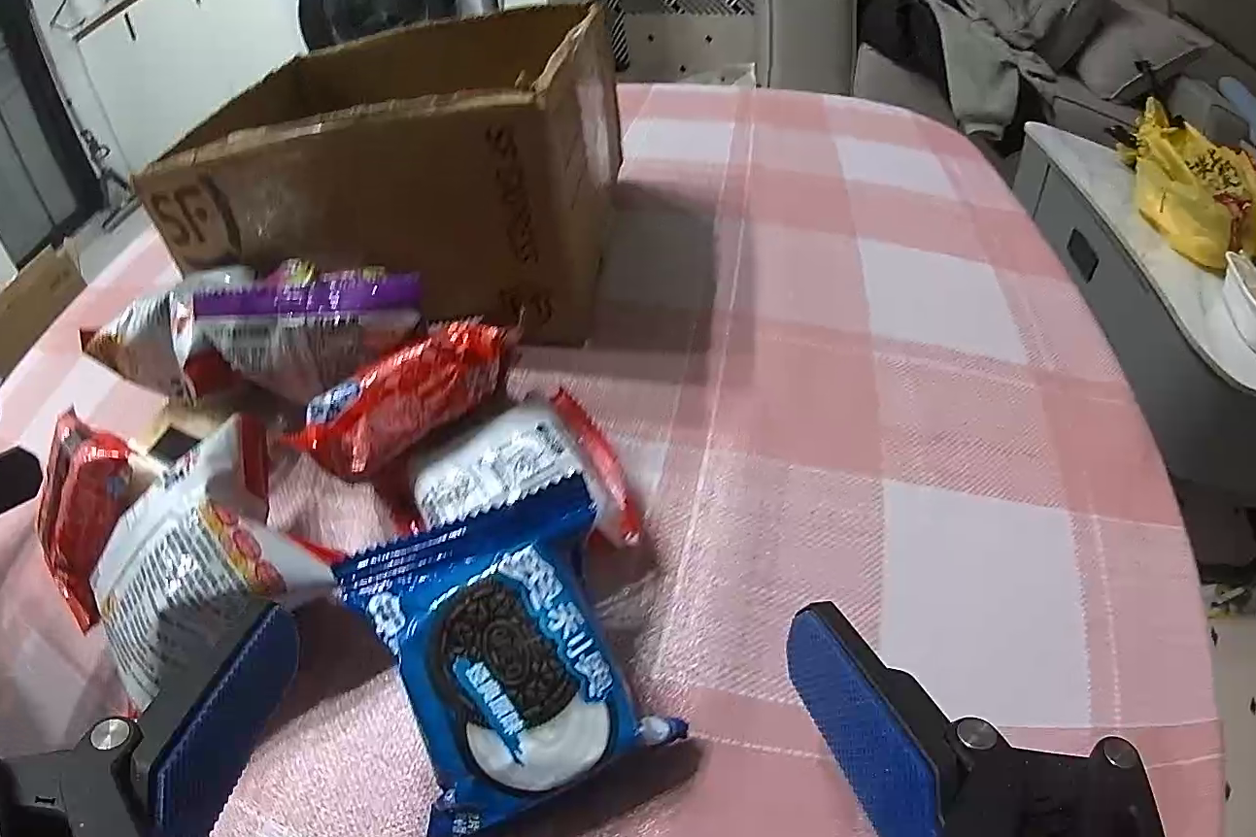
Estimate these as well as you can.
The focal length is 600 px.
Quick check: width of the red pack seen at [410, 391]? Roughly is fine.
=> 3 centimetres
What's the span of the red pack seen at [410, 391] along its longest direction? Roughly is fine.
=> 8 centimetres
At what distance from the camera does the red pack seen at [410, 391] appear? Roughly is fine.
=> 20 centimetres
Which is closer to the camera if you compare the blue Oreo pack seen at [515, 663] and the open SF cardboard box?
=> The blue Oreo pack
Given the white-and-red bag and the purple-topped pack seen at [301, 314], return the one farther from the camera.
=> The purple-topped pack
